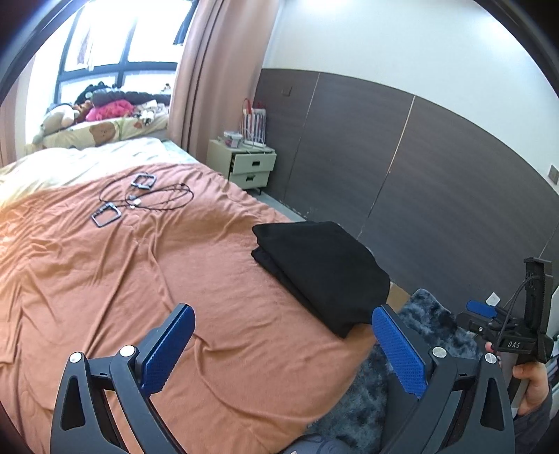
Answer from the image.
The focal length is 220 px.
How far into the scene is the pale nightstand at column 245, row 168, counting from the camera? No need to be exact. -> roughly 148 centimeters
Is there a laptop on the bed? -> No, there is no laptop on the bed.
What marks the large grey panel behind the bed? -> Thin, pale slanting lines divide the grey panel into sections.
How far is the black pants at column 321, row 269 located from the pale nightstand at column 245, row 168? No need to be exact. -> roughly 123 centimeters
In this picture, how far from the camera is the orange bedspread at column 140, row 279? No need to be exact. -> roughly 38 centimeters
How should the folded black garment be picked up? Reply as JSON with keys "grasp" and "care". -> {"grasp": "pinch through all the folded layers", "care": "lift slowly so it stays folded"}
